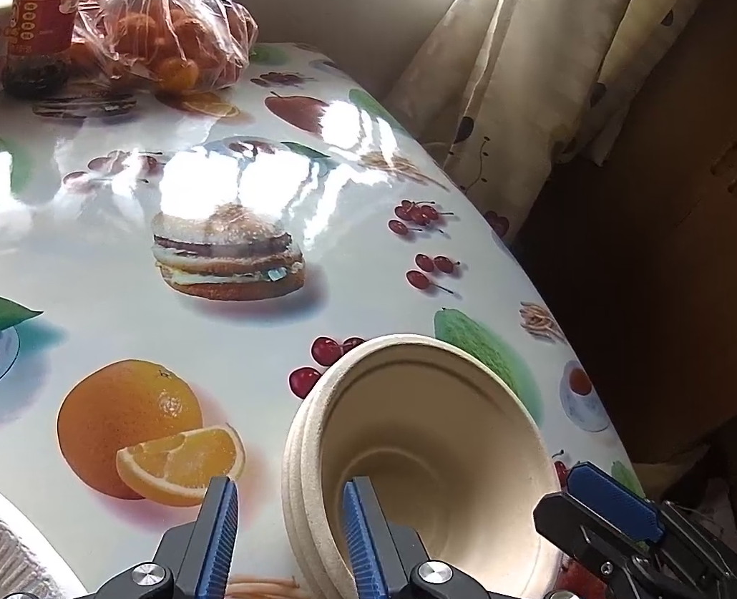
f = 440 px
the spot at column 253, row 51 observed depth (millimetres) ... 514
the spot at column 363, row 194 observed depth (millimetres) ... 370
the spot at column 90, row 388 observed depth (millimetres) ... 158
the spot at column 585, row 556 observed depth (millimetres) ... 128
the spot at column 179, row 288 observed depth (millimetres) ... 216
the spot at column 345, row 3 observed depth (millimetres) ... 599
